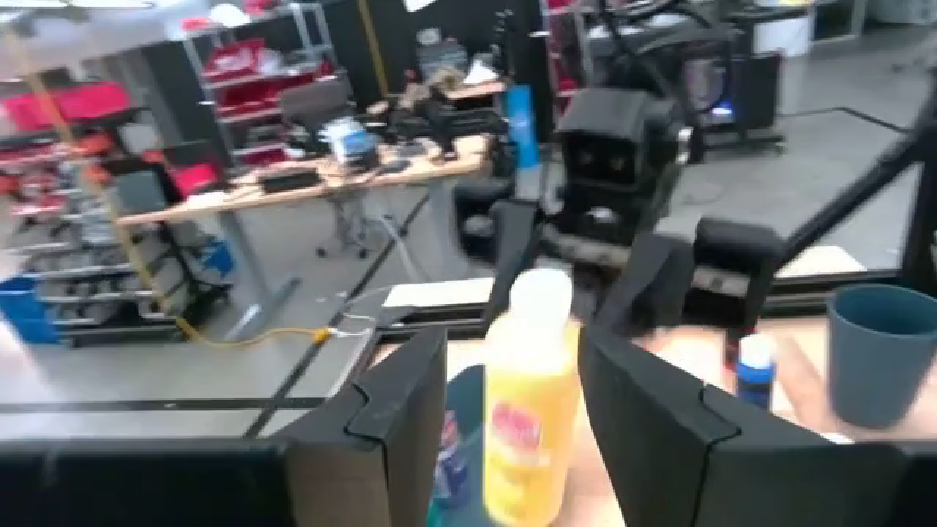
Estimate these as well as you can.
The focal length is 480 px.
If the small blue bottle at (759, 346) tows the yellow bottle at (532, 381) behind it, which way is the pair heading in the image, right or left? Right
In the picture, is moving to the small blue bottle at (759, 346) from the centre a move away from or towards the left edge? Away from
